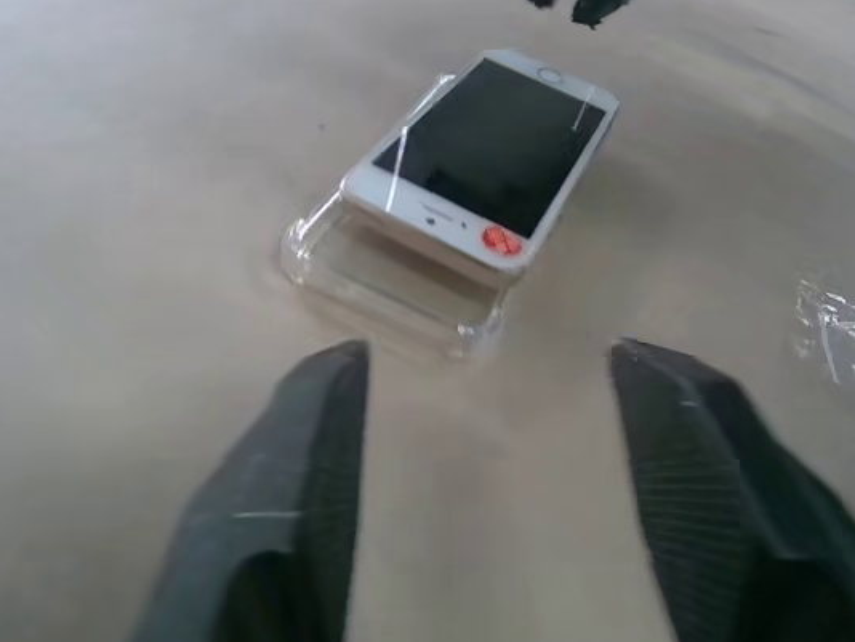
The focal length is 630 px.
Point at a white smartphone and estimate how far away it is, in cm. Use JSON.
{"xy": [469, 183], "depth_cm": 18.1}
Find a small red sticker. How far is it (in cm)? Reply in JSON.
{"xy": [498, 239], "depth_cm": 16.8}
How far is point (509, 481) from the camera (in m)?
0.129
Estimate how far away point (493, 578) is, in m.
0.110
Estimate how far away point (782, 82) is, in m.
0.341
